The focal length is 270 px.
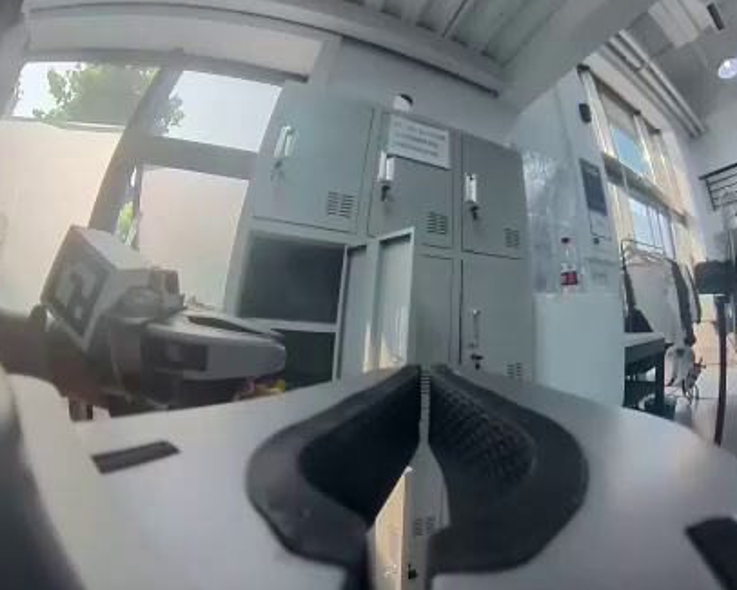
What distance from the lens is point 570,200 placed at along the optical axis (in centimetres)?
106.6

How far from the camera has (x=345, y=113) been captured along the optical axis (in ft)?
2.352

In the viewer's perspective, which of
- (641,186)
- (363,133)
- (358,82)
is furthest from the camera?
(641,186)

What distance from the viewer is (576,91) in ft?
5.380

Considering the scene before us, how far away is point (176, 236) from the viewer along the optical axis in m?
1.299

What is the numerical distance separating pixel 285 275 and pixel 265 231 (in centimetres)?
11.8

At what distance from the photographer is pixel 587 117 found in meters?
1.587

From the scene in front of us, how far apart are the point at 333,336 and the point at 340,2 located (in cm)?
176.8

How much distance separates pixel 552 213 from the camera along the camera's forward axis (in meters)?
0.977

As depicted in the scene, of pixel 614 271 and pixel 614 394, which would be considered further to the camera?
pixel 614 271

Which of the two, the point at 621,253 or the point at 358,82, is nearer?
the point at 358,82

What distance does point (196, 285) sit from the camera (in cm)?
130.8

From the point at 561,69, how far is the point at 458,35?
0.714 metres

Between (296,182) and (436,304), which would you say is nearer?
(296,182)

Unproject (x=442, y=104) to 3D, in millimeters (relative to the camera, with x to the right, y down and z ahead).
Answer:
(394, -1105, 1303)

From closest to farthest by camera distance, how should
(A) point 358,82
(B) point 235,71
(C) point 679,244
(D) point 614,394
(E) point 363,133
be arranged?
(E) point 363,133 < (D) point 614,394 < (A) point 358,82 < (B) point 235,71 < (C) point 679,244

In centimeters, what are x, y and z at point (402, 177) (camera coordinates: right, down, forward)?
(9.1, -34.5, 74.9)

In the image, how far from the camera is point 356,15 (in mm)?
1068

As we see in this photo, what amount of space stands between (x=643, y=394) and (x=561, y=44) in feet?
7.045

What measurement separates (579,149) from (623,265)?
1.023 metres

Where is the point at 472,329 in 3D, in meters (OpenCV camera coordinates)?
(0.297, 0.108, 0.763)

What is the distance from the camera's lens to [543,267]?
90.0 centimetres

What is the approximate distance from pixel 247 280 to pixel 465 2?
1808mm
